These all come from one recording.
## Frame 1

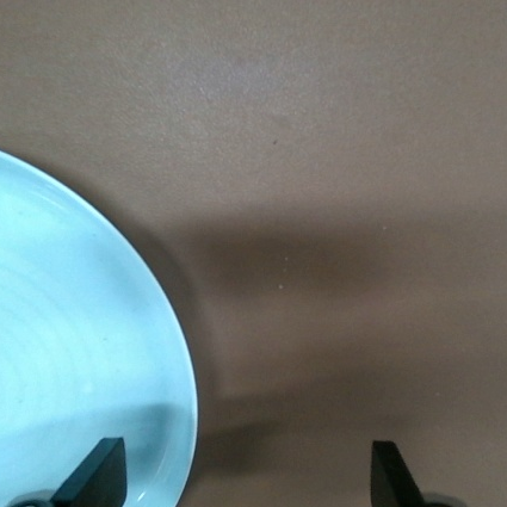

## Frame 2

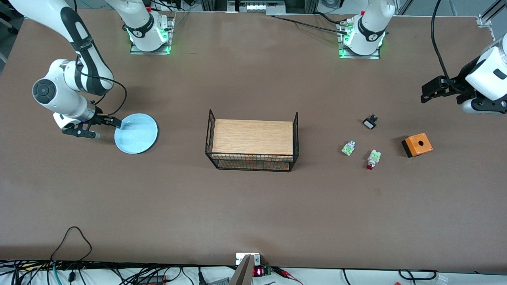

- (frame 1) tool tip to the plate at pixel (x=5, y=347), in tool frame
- 0.093 meters left, 0.037 meters up and 0.012 meters forward from the fingertips.
